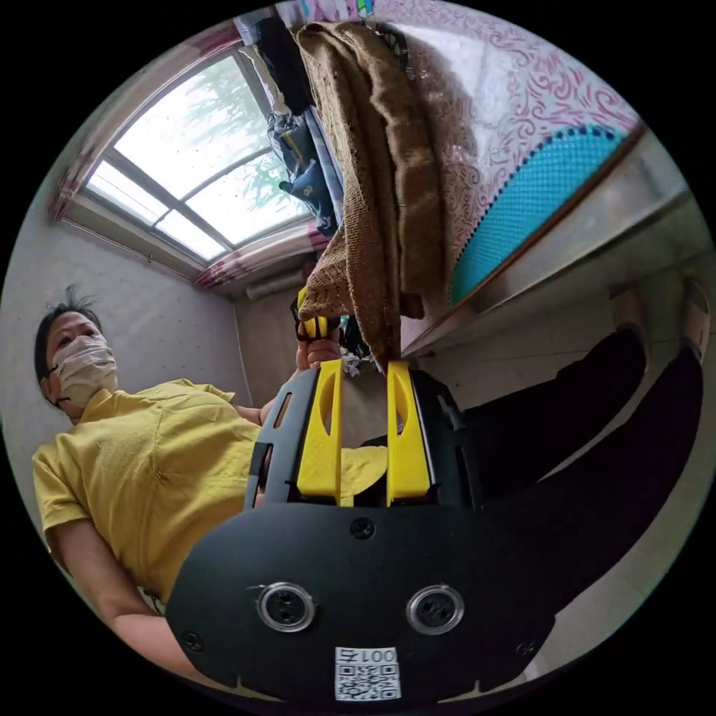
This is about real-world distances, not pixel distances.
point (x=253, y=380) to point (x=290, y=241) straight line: 2.44 metres
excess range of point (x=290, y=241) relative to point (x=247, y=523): 2.50 metres
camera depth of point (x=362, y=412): 3.27 metres
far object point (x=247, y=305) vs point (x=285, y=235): point (x=247, y=305)
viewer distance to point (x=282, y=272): 3.37 metres
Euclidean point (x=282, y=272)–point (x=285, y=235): 0.92 metres
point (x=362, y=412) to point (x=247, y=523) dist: 3.31 metres
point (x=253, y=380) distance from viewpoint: 3.55 metres
